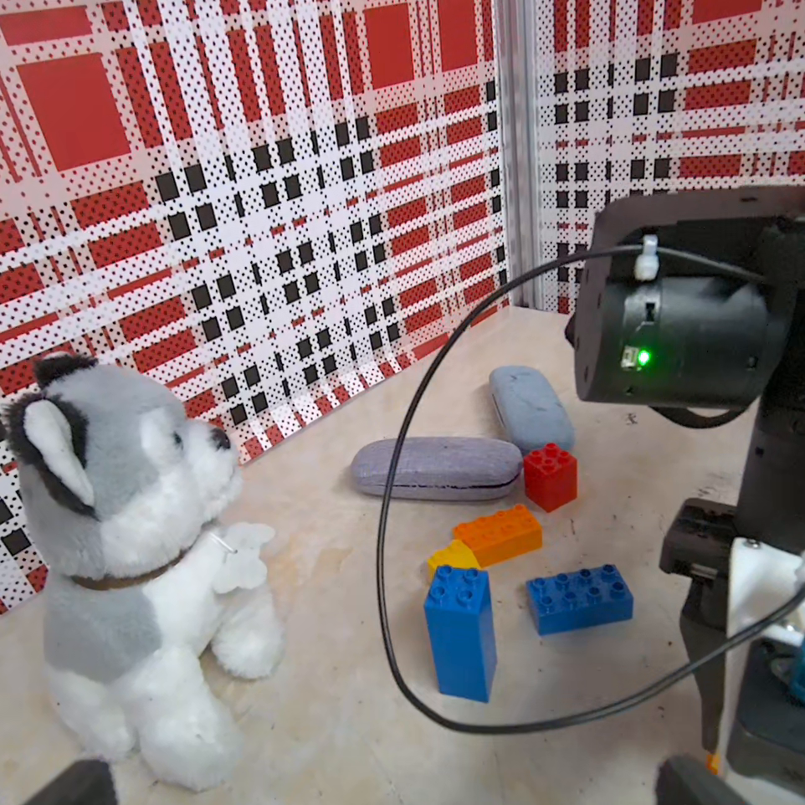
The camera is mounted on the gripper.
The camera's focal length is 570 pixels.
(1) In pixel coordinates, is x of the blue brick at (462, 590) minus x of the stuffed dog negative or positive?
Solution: positive
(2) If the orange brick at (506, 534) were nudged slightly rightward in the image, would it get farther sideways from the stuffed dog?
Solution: yes
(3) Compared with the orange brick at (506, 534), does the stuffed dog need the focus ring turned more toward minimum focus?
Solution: yes
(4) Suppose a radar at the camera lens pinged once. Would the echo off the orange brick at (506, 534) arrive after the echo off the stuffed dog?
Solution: yes
